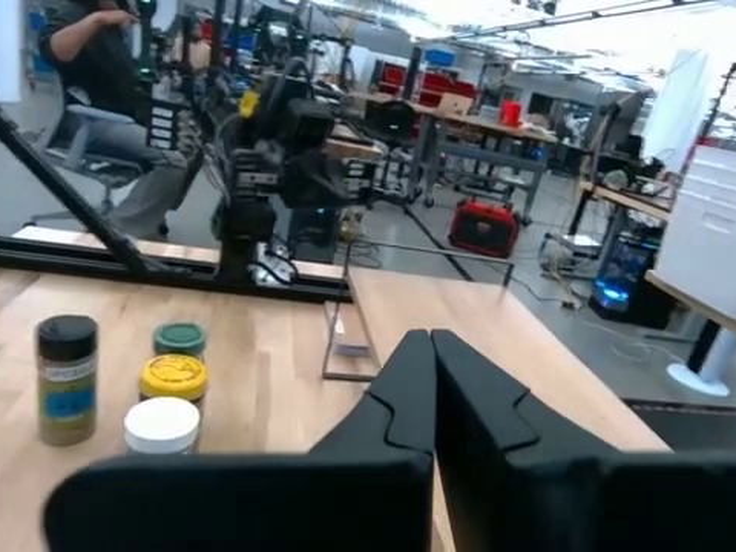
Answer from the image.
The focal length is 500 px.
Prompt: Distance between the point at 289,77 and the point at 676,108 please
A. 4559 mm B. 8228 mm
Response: A. 4559 mm

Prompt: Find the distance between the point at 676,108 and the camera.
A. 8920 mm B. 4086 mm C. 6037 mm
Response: B. 4086 mm

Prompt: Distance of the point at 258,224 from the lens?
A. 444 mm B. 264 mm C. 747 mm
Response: C. 747 mm

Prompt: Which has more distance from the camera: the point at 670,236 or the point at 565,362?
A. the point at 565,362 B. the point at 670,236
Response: B. the point at 670,236

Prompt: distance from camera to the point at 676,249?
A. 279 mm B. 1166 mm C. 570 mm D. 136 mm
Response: B. 1166 mm

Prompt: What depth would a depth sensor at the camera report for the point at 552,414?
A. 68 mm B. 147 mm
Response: A. 68 mm

